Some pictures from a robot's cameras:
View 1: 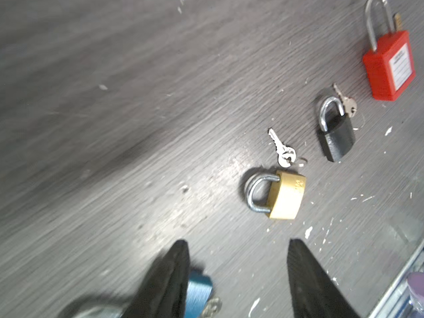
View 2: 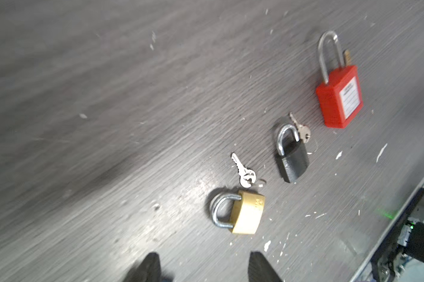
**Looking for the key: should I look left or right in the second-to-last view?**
right

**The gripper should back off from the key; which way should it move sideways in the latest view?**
left

